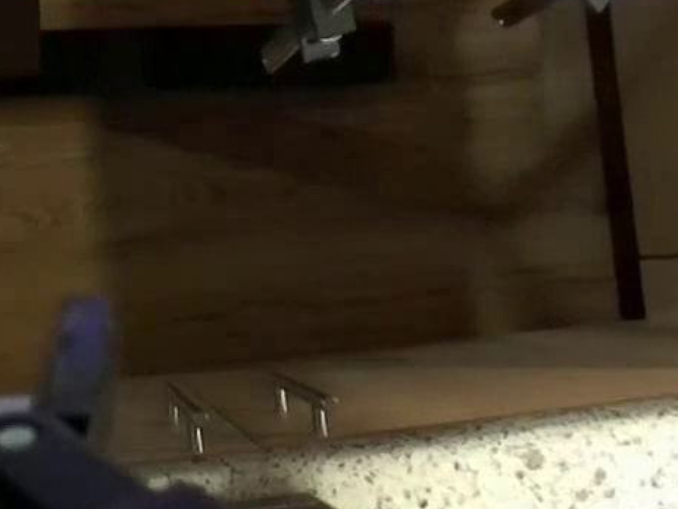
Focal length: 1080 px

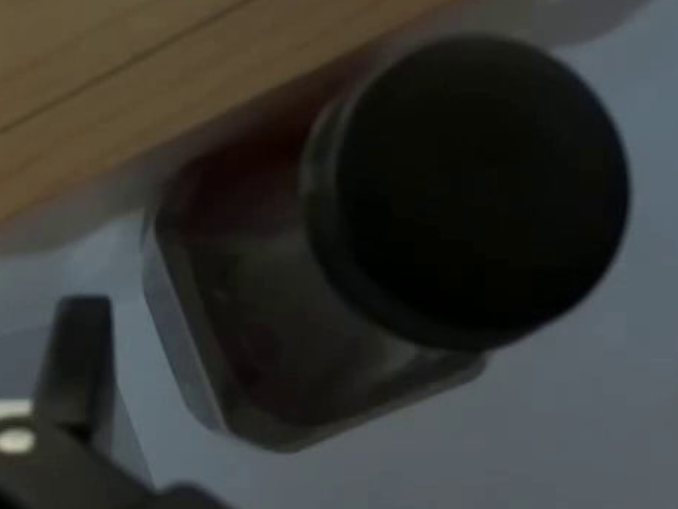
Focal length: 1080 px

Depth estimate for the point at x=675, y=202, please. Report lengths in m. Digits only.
0.44

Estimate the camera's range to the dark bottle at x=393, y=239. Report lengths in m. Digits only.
0.14

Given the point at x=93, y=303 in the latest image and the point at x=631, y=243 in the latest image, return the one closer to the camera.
point at x=93, y=303 in the latest image

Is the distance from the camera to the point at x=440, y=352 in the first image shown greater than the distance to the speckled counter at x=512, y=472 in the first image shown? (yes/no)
Yes

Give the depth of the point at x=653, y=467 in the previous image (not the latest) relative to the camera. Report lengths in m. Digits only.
0.62

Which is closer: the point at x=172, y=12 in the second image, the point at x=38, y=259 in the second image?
point at x=172, y=12 in the second image

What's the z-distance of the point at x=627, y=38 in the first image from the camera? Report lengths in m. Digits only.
1.47

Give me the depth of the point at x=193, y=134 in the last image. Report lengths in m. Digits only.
0.21

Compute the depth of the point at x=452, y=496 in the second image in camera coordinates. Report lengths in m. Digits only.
0.47

